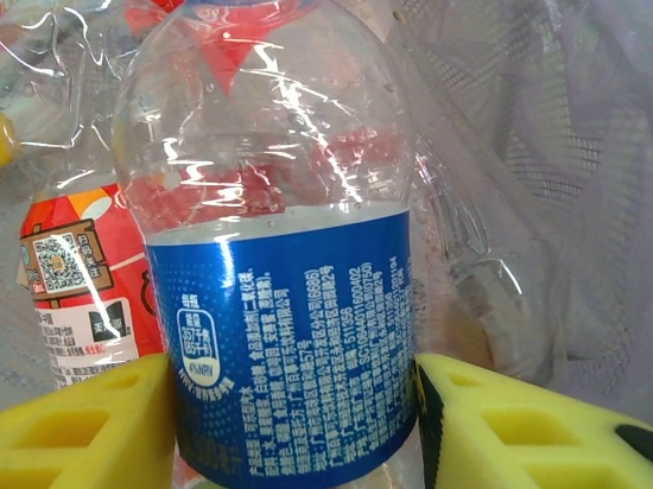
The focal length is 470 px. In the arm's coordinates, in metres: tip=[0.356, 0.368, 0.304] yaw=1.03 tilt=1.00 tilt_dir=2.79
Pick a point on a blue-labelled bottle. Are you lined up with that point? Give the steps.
Blue-labelled bottle: pixel (274, 299)
Going straight down, the gripper lands at: (294, 381)
Gap right in the image ≈ 0.006 m, ignoring height (the point only appears left of the landing spot because of the viewpoint)
Gap up in the image ≈ 0.007 m
Image right, in the arm's axes = (cos(yaw), sin(yaw)) = (cos(1.03), sin(1.03)) = (0.515, 0.857)
Image up, in the arm's axes = (-sin(yaw), cos(yaw)) = (-0.857, 0.515)
Move = gap right × image right + gap up × image up = 0.006 × (0.515, 0.857) + 0.007 × (-0.857, 0.515) = (-0.003, 0.009) m
Goal = tip + move = (0.356, 0.368) + (-0.003, 0.009) = (0.353, 0.377) m
Distance to move = √((-0.003)² + 0.009²) = 0.009 m
Lined up (within 0.02 m)? 0.009 < 0.02, so yes
